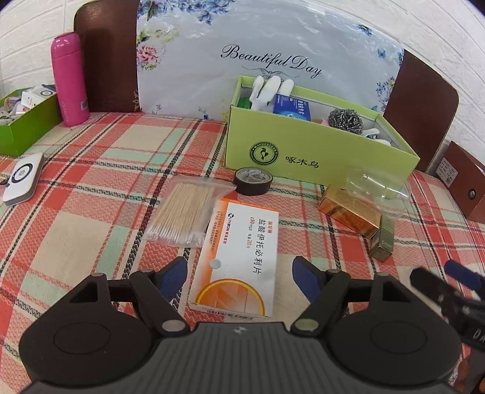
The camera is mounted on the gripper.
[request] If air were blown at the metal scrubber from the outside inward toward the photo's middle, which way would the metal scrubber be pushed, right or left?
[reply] Left
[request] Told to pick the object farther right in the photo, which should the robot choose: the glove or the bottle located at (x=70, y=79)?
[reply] The glove
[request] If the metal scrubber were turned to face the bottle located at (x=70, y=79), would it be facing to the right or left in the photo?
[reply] Left
